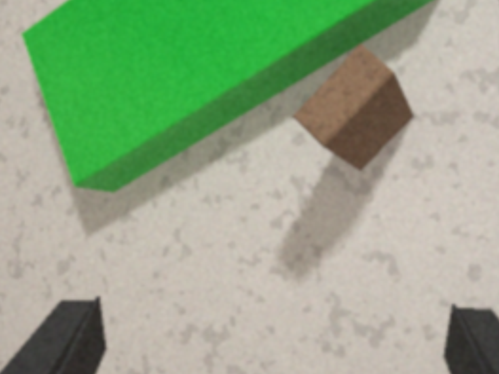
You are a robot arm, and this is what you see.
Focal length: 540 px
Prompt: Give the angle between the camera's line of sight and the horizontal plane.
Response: 67 degrees

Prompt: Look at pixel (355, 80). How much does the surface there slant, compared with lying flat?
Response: 0 degrees

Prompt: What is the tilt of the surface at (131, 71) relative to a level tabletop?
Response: 0 degrees

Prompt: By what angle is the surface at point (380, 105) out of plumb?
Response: 0 degrees

